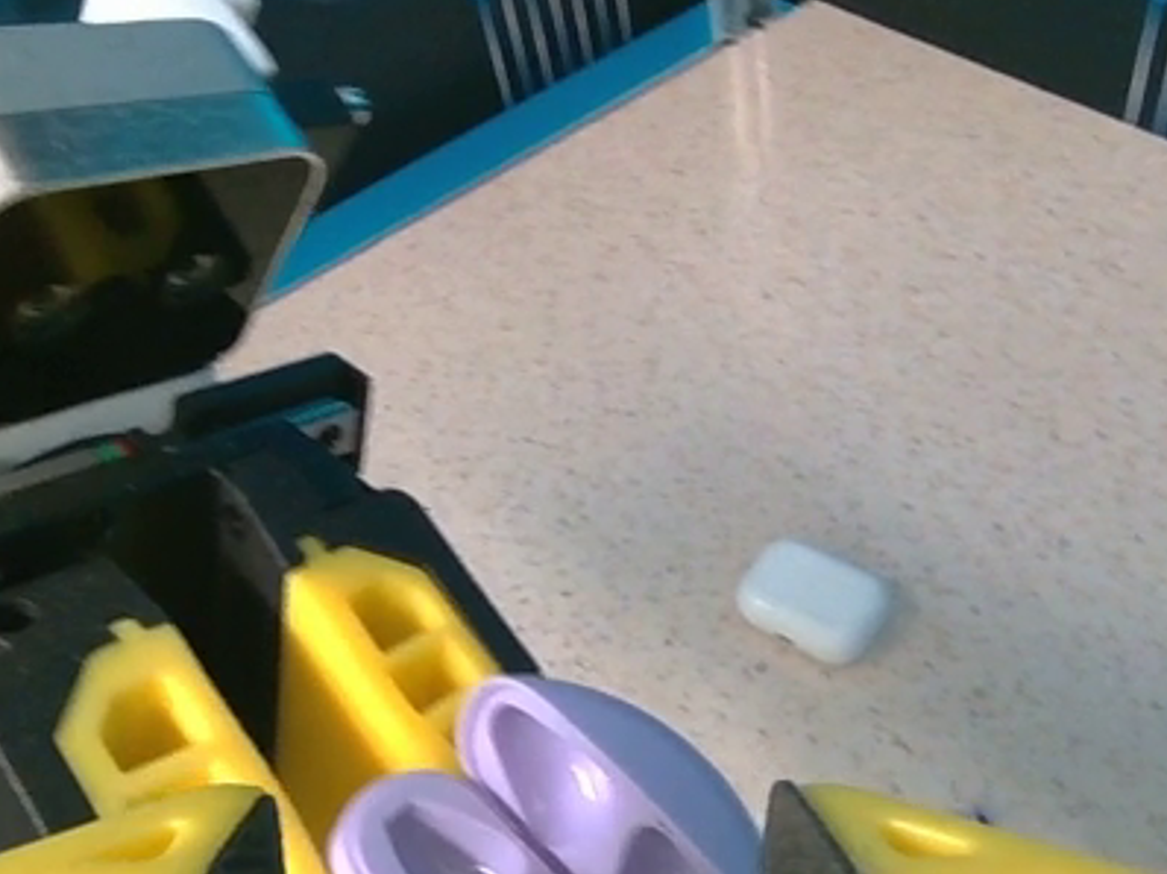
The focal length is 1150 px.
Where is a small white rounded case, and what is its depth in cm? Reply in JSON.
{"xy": [816, 599], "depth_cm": 47.5}
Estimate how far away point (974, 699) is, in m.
0.451
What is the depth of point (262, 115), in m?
0.126
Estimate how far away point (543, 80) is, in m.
0.852
